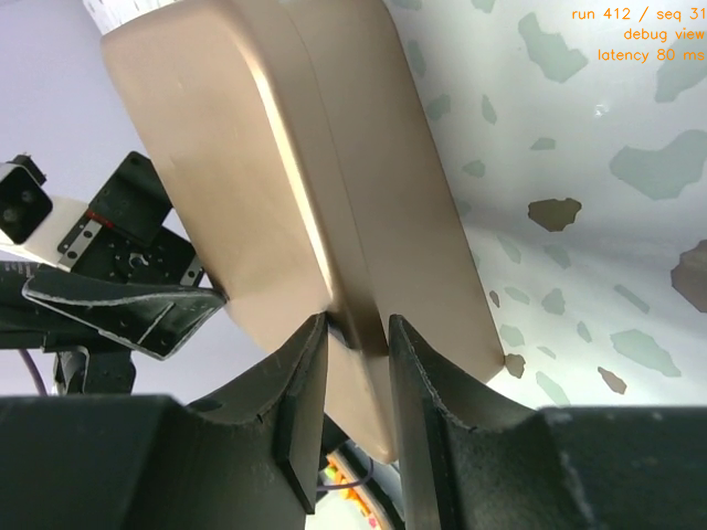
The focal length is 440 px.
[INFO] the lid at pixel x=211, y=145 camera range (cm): 15
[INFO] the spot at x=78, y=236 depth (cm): 31
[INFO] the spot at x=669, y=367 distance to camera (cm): 12
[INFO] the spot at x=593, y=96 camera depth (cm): 10
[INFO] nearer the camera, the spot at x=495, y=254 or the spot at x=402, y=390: spot at x=402, y=390
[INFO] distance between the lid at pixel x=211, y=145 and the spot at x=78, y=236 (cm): 22
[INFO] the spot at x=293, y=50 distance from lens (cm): 11
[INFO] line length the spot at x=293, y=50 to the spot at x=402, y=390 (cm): 9
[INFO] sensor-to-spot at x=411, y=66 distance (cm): 14
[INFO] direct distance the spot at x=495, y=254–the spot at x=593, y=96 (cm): 7
